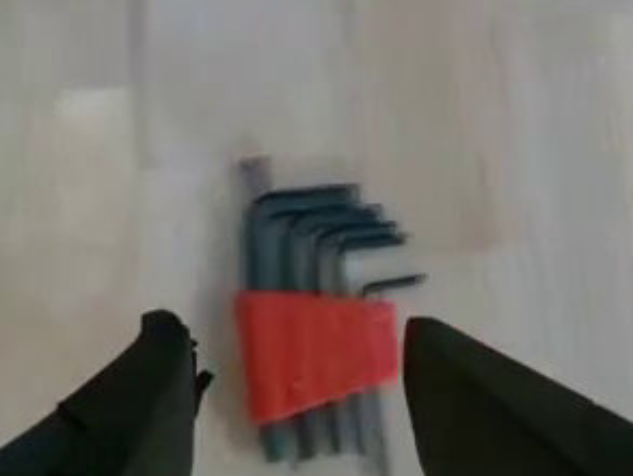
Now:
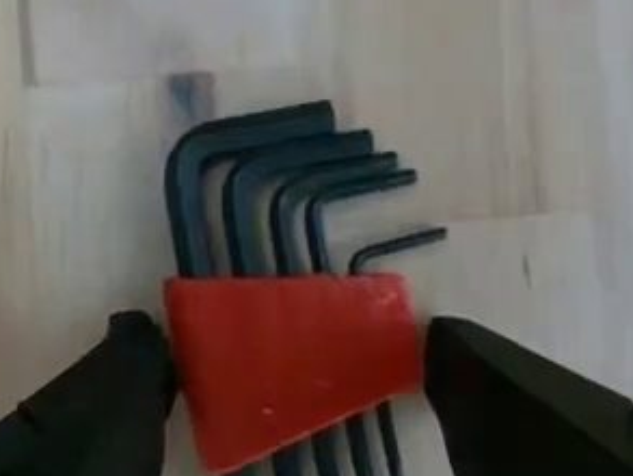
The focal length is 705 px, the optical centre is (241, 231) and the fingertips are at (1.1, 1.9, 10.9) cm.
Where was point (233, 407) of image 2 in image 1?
[274, 379]
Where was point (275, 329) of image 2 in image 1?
[304, 328]
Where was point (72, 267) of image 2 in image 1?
[175, 290]
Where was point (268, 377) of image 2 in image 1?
[298, 361]
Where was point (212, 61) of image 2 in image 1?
[270, 150]
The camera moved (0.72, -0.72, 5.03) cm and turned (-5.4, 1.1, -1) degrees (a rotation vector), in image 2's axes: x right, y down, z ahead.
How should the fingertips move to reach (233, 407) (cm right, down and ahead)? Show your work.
Same point in image 1: (274, 379)
Lens distortion: small
Without the rotation = (274, 379) rotated by (5.4, -1.1, 1) degrees = (258, 311)
Shift in y = 311 - 407 = -96 px
Pixels from centre = 311 - 231 = 80 px
Depth = (focal length * move down - pixels from centre * move ahead) / shift = (705 * (-0.72) - 80 * 5.03) / (-96) = (-507.6 - 402.4) / (-96) = -910 / (-96) = 9.5 cm
Right of the camera = (x - centre x) * depth / focal length = (233 - 241) * 9.5 / 705 = -0.1 cm
Down from the camera = (y - centre y) * depth / focal length = (407 - 231) * 9.5 / 705 = 2.4 cm
From the fingertips = (right, down, depth) - fingertips = (-0.1, 2.4, 9.5) - (1.1, 1.9, 10.9) = (-1.2, 0.5, -1.4) cm
Between the fingers? yes
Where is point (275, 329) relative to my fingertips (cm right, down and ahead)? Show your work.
Same point in image 1: (304, 328)
Lens distortion: small
Without the rotation = (304, 328) rotated by (5.4, -1.1, 1) degrees = (289, 262)
Shift in y = 262 - 329 = -67 px
Pixels from centre = 262 - 231 = 31 px
Depth = (focal length * move down - pixels from centre * move ahead) / shift = (705 * (-0.72) - 31 * 5.03) / (-67) = (-507.6 - 155.93) / (-67) = -663.53 / (-67) = 9.9 cm
Right of the camera = (x - centre x) * depth / focal length = (275 - 241) * 9.9 / 705 = 0.5 cm
Down from the camera = (y - centre y) * depth / focal length = (329 - 231) * 9.9 / 705 = 1.4 cm
From the fingertips = (right, down, depth) - fingertips = (0.5, 1.4, 9.9) - (1.1, 1.9, 10.9) = (-0.6, -0.5, -1.0) cm
Between the fingers? yes
